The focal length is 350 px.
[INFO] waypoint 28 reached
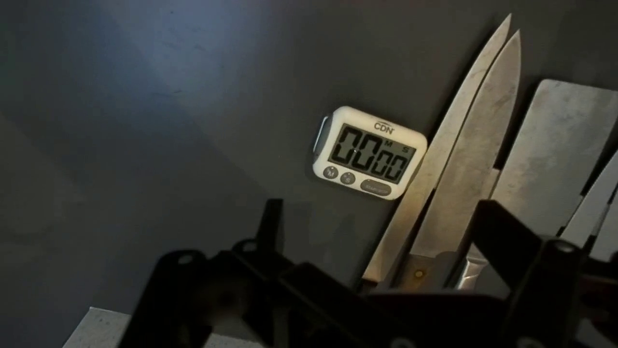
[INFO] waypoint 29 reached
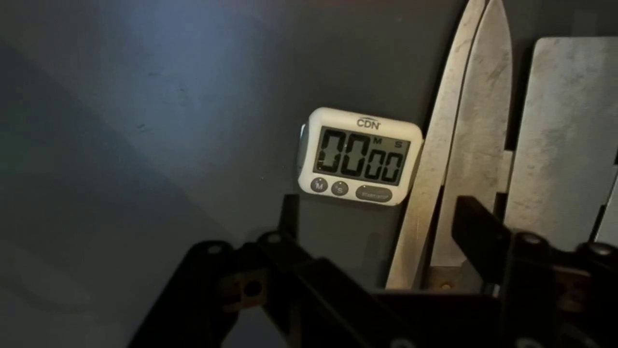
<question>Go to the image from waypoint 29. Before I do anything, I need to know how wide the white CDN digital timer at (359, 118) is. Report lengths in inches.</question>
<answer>3.3</answer>
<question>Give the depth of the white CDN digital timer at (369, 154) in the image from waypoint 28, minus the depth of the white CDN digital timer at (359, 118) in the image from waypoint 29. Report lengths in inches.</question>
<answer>1.7</answer>
